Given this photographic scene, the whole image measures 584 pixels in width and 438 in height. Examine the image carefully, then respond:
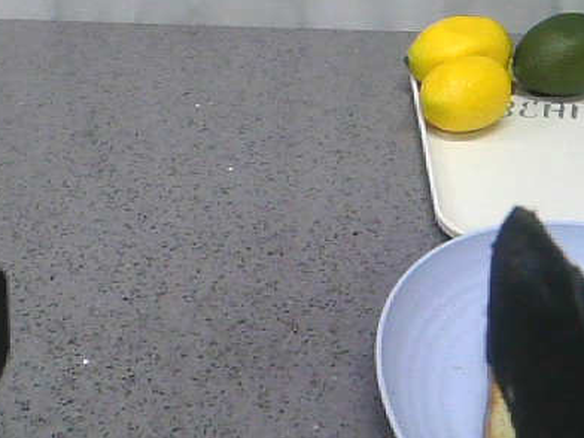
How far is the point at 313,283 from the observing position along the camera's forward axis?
1.406ft

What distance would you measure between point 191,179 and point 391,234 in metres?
0.15

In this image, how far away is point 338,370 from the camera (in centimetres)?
37.7

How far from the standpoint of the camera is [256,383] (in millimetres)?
369

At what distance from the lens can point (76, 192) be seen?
501 millimetres

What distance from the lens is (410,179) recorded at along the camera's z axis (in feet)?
1.70

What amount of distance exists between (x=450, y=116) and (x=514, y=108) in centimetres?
8.7

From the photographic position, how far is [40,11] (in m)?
0.76

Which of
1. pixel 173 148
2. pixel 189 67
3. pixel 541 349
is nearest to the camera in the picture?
pixel 541 349

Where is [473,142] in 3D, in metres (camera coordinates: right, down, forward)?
(0.137, -0.058, 0.557)

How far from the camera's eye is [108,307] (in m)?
0.41

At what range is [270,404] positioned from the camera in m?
0.36

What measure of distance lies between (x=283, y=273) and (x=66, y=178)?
185mm

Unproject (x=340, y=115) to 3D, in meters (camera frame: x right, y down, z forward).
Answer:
(0.040, -0.085, 0.596)

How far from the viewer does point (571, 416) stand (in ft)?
0.29

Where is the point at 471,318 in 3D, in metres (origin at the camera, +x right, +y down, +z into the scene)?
(0.093, 0.051, 0.395)

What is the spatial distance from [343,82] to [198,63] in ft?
0.46

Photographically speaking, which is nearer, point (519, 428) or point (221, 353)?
point (519, 428)

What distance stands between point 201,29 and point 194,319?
1.412 ft

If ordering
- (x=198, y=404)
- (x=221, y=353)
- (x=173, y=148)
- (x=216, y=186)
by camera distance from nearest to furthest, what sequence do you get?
(x=198, y=404) < (x=221, y=353) < (x=216, y=186) < (x=173, y=148)

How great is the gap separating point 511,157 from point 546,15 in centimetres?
27.3

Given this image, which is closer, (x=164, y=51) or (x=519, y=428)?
(x=519, y=428)

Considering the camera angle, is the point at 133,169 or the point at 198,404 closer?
the point at 198,404
